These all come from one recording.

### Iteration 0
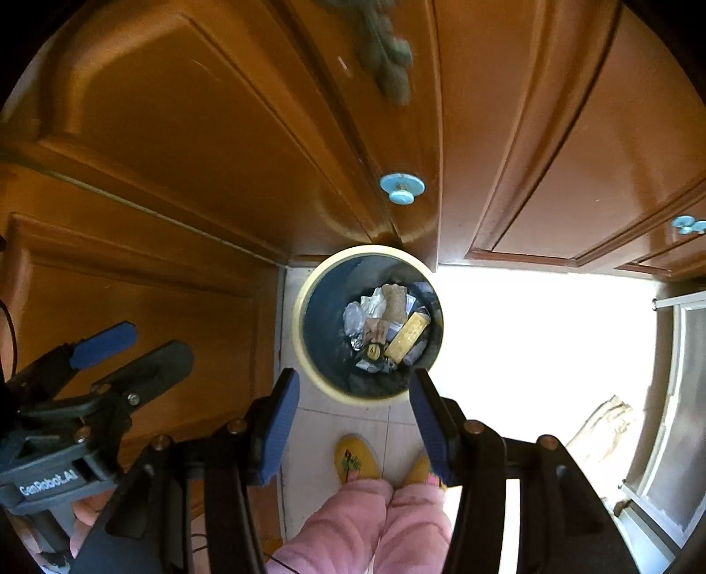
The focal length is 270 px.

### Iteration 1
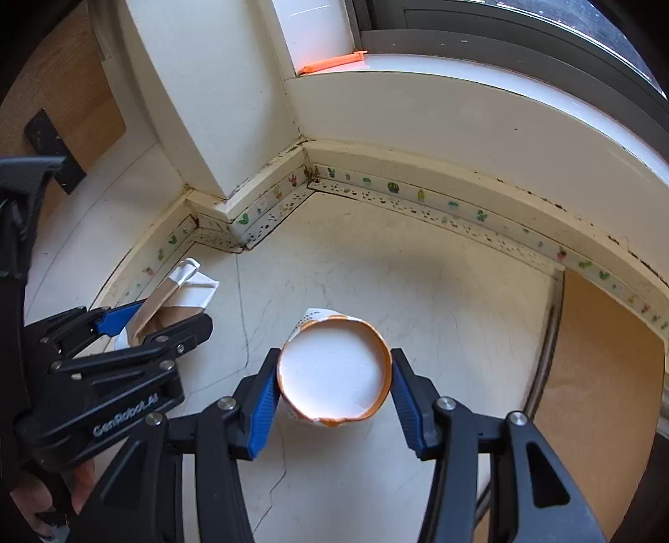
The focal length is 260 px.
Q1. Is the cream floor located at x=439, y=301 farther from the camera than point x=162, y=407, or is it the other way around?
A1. cream floor located at x=439, y=301

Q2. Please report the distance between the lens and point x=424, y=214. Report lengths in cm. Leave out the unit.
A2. 19.7

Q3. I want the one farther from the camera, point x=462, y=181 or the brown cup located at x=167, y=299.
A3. point x=462, y=181

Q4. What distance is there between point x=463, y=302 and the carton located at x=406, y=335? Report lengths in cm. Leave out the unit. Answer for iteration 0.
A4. 15.1

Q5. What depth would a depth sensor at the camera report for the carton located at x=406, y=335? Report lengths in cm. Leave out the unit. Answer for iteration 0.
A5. 55.7

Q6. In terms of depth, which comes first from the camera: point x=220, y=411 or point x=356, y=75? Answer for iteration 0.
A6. point x=356, y=75

